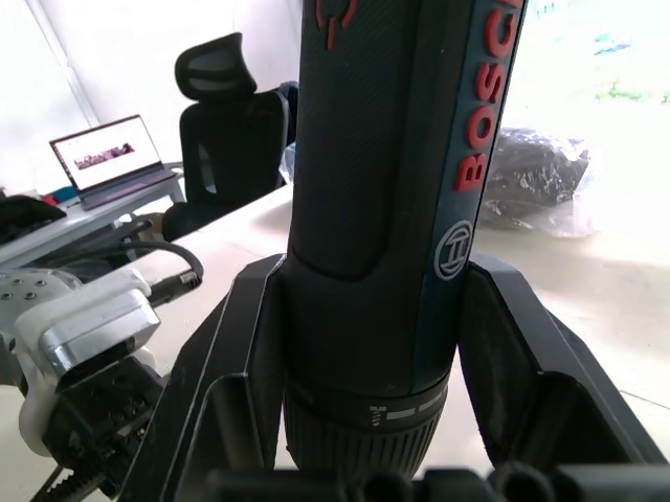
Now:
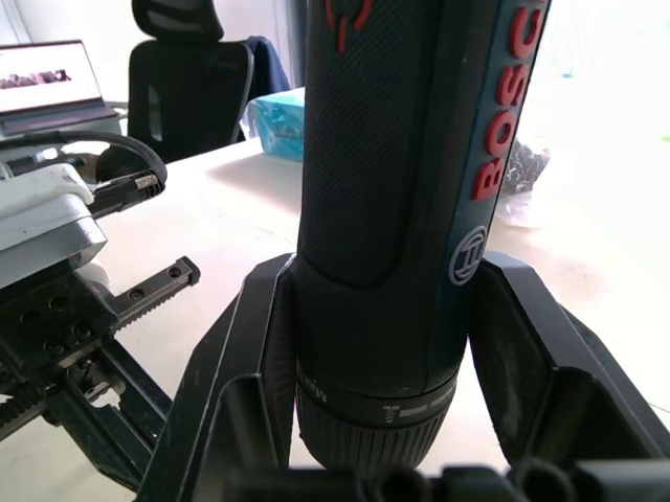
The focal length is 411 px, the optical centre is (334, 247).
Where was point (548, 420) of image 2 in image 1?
on the gripper
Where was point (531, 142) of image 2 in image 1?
[567, 150]
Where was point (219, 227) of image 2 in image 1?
hidden
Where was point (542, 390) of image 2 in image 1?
on the gripper
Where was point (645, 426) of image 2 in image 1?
on the gripper
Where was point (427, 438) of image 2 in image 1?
on the gripper
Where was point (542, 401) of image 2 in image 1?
on the gripper
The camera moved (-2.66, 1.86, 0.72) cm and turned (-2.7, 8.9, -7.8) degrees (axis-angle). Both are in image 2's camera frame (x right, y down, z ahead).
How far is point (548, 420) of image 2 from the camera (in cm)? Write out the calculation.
Match in image 1: it moves with the camera, so can't triangulate
Depth by eye: about 6.1 cm
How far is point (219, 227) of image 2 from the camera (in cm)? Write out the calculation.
Match in image 1: hidden, so can't triangulate
Depth by eye: about 46.0 cm
